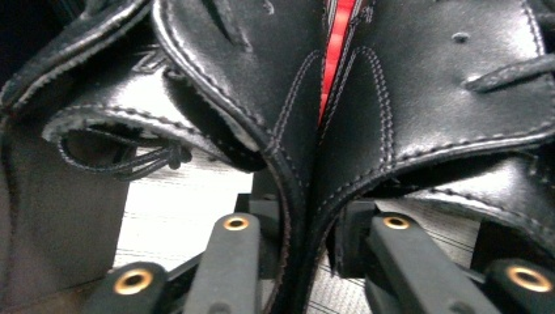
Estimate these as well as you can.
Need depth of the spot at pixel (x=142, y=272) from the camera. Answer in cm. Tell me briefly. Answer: The distance from the camera to the spot at pixel (x=142, y=272) is 5.9 centimeters.
